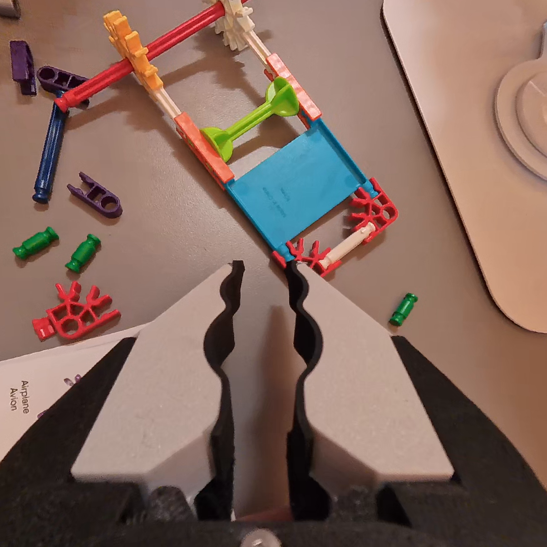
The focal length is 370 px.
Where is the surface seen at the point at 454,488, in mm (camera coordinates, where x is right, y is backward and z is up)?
(30, -59, -36)

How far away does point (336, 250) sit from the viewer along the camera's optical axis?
0.174 metres

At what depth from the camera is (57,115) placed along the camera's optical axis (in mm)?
171

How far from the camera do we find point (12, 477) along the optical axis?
2.30 inches

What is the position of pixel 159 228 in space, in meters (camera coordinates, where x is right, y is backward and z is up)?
(-0.053, -0.170, 0.020)

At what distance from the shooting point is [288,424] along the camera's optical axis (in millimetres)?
155

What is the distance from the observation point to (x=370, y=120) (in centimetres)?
21.1

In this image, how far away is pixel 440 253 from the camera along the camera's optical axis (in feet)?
0.638

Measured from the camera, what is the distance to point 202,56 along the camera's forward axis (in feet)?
0.663

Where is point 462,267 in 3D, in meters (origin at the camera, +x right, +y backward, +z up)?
(0.099, -0.195, 0.002)

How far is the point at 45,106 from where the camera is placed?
176mm

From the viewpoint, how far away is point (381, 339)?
93 millimetres

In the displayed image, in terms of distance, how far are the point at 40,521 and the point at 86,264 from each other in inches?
4.84
